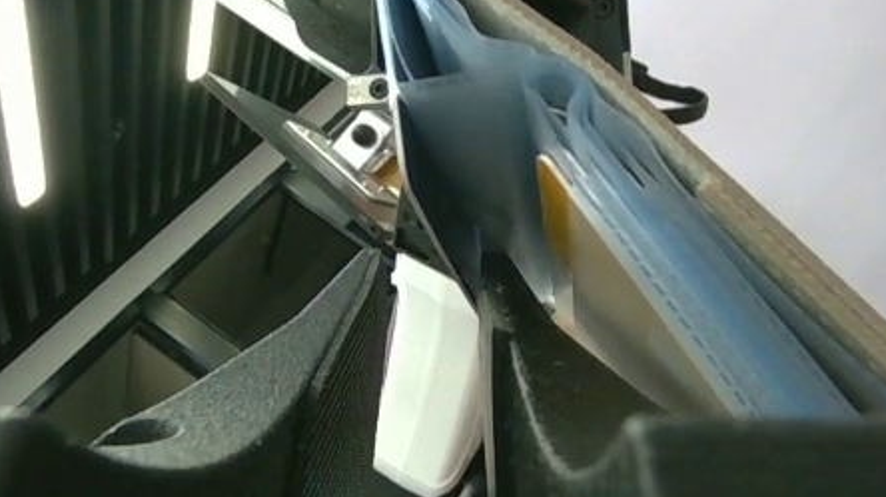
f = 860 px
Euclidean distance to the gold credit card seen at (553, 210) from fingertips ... 1.1 inches
